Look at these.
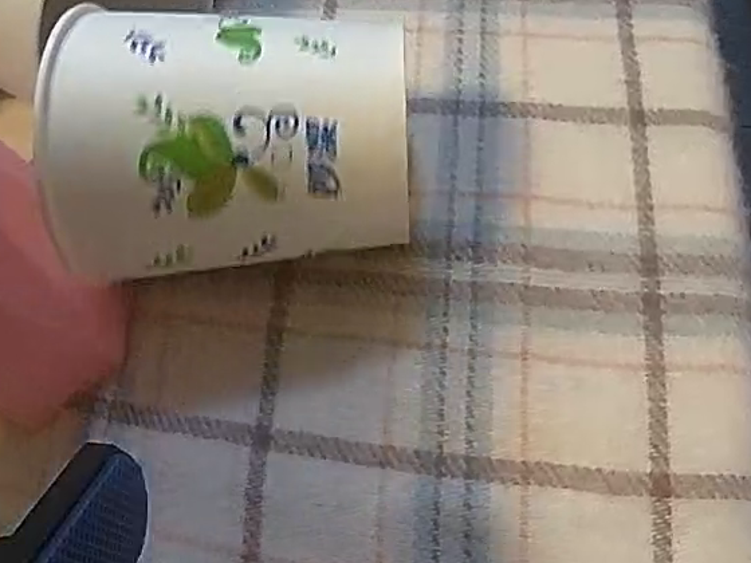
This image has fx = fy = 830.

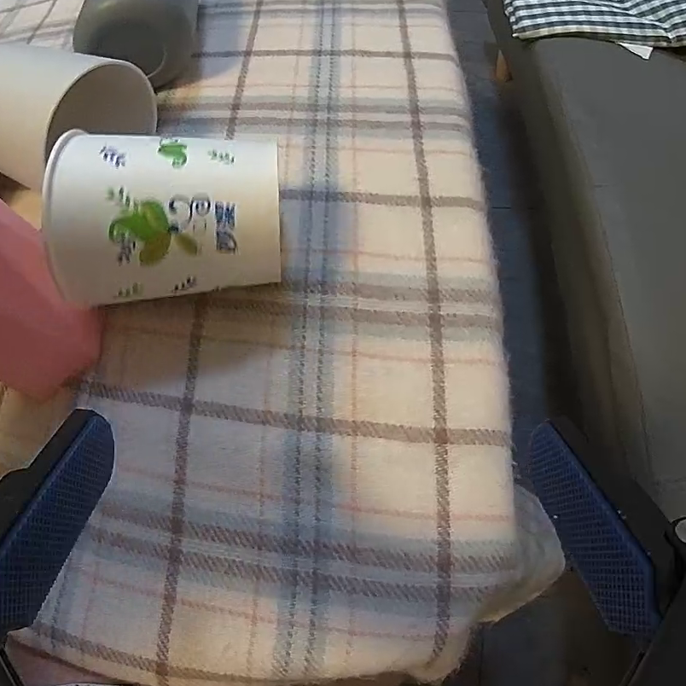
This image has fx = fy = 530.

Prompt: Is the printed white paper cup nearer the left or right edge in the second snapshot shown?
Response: Left.

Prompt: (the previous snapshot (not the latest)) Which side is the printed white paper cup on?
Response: Left.

